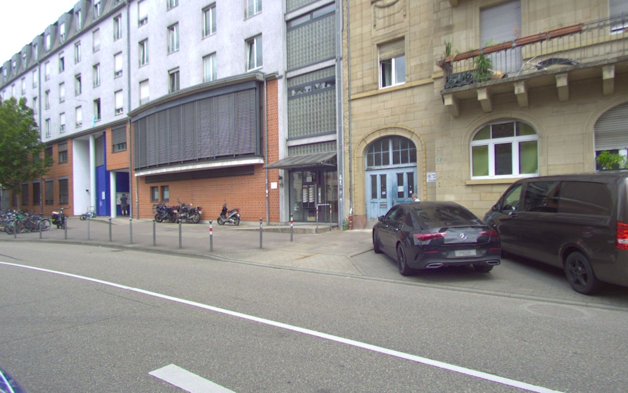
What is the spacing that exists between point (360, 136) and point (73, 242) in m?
12.6

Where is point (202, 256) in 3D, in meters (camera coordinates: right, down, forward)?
(-3.20, 1.68, 10.72)

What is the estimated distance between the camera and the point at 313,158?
15709mm

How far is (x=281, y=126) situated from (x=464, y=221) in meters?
12.6

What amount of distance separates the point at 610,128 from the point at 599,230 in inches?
268

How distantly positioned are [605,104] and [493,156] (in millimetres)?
3102

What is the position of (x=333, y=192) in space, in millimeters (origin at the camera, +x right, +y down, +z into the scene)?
(999, -193, 18975)

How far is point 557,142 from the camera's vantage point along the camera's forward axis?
1115 cm

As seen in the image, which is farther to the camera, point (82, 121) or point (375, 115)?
point (82, 121)

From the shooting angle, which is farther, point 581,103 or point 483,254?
point 581,103

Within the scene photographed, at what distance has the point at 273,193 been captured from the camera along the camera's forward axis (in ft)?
60.7

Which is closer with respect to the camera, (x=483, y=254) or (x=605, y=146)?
(x=483, y=254)

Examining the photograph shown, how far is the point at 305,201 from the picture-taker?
688 inches

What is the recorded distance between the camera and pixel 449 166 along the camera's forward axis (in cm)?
1301

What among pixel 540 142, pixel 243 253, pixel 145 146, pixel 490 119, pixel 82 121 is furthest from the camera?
pixel 82 121

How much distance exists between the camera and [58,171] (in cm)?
3495

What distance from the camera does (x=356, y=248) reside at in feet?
34.7

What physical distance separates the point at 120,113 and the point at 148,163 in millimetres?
6801

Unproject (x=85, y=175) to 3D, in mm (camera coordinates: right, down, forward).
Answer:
(-21083, -1861, 34113)

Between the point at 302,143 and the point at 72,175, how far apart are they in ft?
86.0

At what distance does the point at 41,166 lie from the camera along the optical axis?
3226cm

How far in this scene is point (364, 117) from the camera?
15413 millimetres

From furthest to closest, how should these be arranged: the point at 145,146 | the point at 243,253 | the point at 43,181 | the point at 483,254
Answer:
1. the point at 43,181
2. the point at 145,146
3. the point at 243,253
4. the point at 483,254
